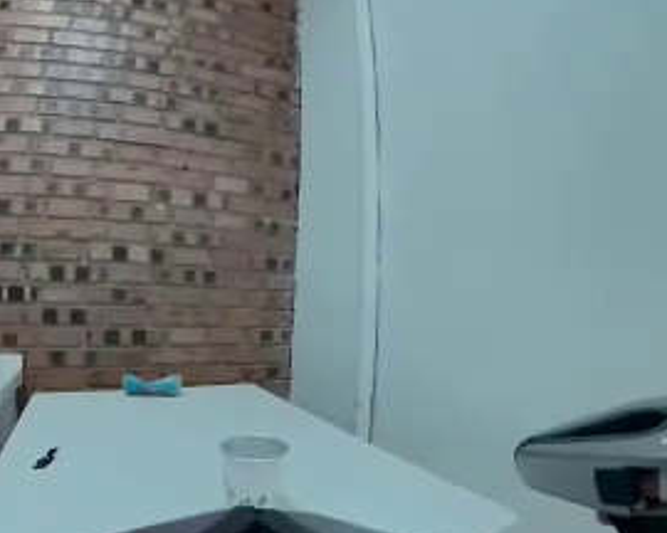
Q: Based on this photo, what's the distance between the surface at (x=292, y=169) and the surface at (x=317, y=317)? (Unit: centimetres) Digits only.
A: 52.3
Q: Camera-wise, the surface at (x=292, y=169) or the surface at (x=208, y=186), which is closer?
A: surface at (x=208, y=186)
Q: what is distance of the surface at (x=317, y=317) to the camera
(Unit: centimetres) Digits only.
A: 112.4
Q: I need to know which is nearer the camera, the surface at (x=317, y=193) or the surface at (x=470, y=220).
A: surface at (x=470, y=220)
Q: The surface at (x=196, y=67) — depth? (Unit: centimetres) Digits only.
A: 111.2
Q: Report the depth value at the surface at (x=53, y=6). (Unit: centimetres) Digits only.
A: 85.8
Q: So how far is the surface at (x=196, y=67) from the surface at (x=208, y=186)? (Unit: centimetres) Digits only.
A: 40.9
